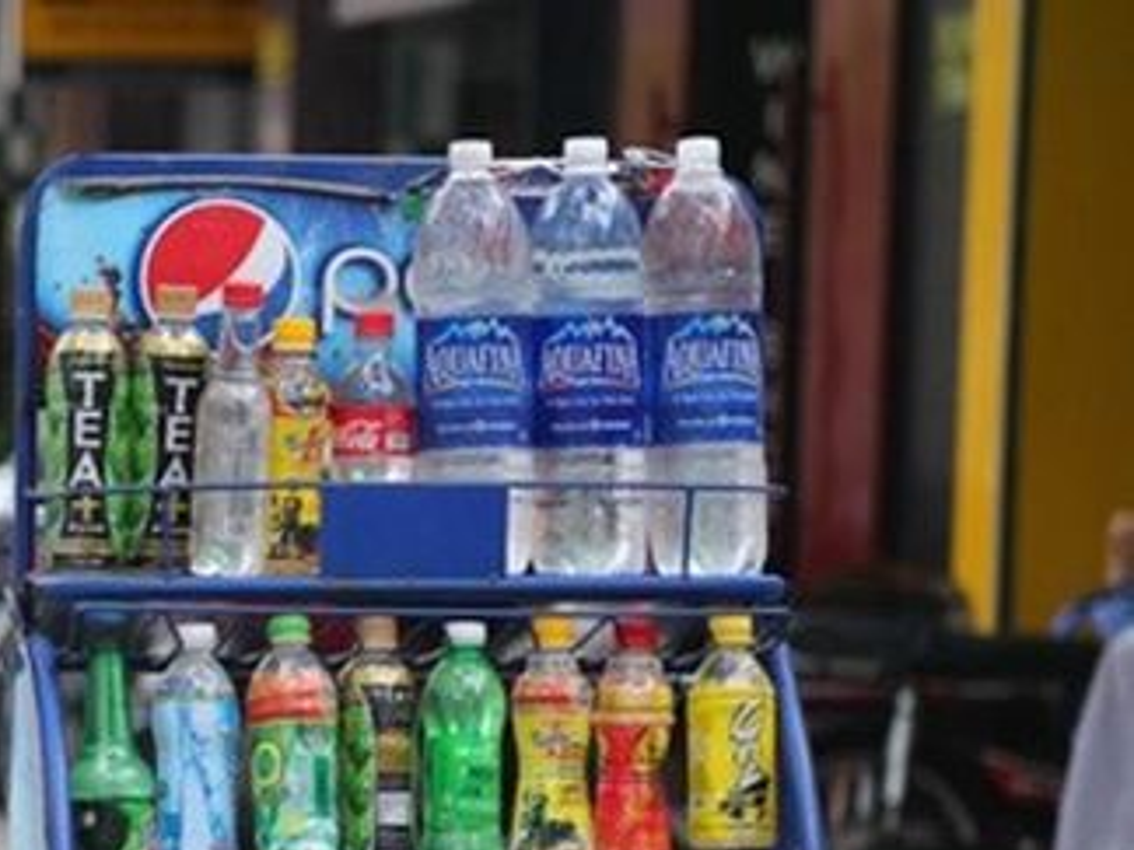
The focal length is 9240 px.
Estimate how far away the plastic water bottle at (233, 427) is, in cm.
928.1
